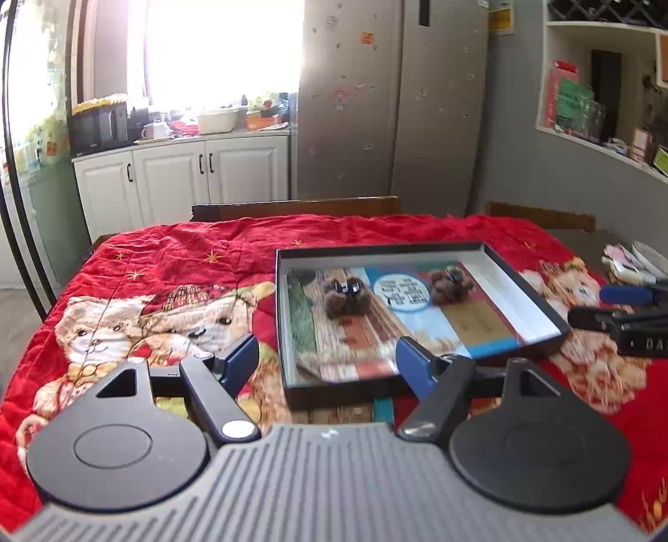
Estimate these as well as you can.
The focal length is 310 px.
Given the point at (117,89) and the point at (187,355), return the one closer to the camera.
Answer:
point at (187,355)
Given the point at (462,370) and the point at (572,226), return the one closer to the camera.
Answer:
point at (462,370)
Given the point at (224,173) and the point at (299,352), return the one closer to the camera.
Answer:
point at (299,352)
Can you estimate how far the point at (117,89) is from the point at (299,352) (centimetres)? Number only.
Answer:
223.3
How much distance lies between the point at (462,370) and the point at (187,355), point to point (centimetres)? Number only.
Answer:
28.0
Guess how far the point at (329,184) is from the lens. Use centimetres. Number only.
Answer:
138.1
